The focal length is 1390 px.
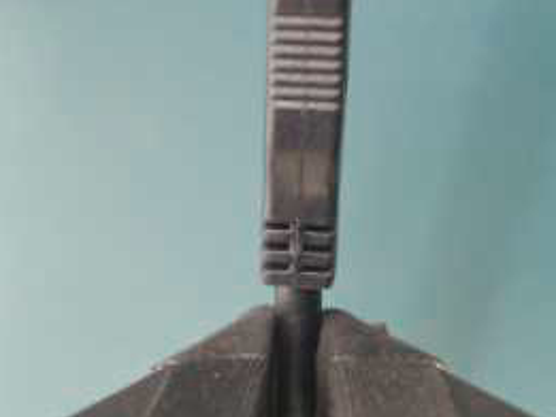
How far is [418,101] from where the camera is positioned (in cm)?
36.3

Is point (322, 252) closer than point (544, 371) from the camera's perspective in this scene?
Yes

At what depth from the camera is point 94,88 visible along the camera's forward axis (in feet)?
1.177

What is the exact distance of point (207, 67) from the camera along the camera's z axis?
35.7cm

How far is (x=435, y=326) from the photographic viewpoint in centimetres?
39.8

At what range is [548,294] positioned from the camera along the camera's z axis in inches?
15.52

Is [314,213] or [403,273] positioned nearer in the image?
[314,213]

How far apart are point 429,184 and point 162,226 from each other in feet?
0.240

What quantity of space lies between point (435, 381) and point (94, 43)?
0.249 meters

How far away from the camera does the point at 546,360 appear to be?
1.329ft

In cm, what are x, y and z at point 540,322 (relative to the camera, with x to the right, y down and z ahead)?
(7.6, 3.3, 39.8)

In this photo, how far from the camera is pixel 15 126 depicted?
0.363m

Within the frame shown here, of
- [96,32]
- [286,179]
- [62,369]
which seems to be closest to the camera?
[286,179]

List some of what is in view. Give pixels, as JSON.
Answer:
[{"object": "USB cable", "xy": [301, 118]}]

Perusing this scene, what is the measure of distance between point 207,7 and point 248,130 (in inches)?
1.38

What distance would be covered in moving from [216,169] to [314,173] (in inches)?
8.91

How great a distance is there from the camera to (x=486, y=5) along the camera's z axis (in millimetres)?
351

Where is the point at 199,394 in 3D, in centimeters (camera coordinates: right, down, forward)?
(-0.7, 1.5, 11.4)
